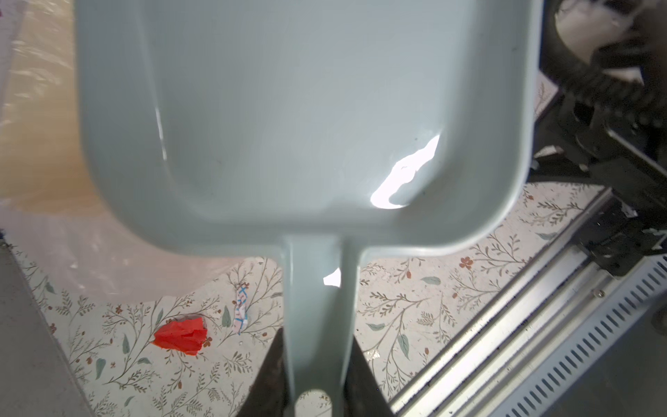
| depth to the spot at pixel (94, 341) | 0.431m |
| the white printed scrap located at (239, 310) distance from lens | 0.396m |
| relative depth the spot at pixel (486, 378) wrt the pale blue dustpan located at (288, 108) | 0.263m |
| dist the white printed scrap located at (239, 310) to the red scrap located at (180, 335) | 0.106m |
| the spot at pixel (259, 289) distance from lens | 0.398m |
